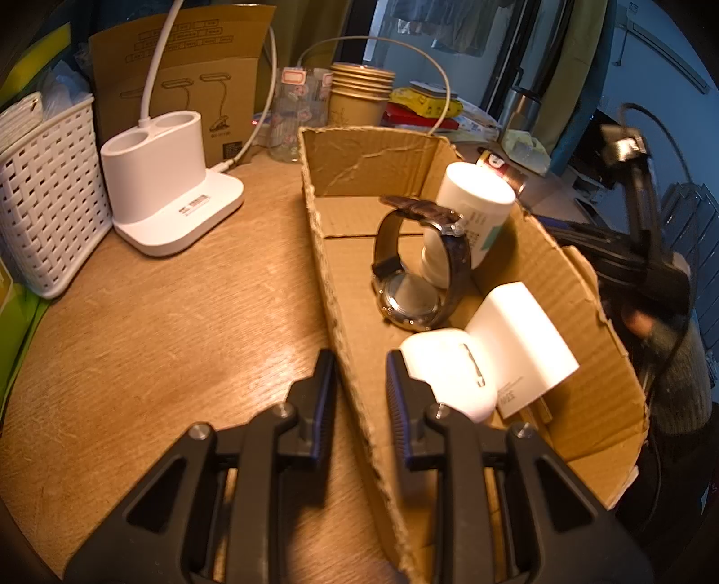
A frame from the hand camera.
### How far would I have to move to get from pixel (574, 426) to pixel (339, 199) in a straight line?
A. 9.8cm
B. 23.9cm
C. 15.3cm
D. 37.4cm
B

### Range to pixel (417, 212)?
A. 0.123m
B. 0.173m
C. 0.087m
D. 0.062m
A

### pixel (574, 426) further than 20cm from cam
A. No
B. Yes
A

